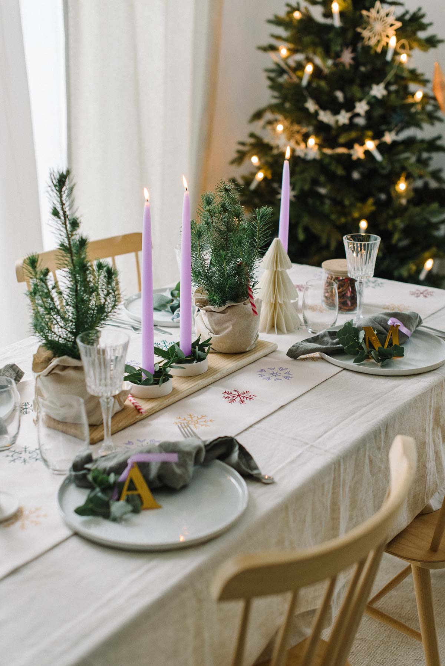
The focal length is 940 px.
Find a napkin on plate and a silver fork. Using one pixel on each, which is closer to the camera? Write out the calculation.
Napkin on plate: pixel (169, 469), depth: about 130.3 cm
Silver fork: pixel (193, 433), depth: about 147.3 cm
Comparison: 130.3 < 147.3
Closer: napkin on plate
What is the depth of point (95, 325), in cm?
146.3
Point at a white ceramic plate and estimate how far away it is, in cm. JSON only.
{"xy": [172, 519], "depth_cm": 125.6}
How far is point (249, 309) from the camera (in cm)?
173.6
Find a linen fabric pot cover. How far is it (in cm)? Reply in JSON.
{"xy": [68, 383], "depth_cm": 144.8}
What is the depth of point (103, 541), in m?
1.212
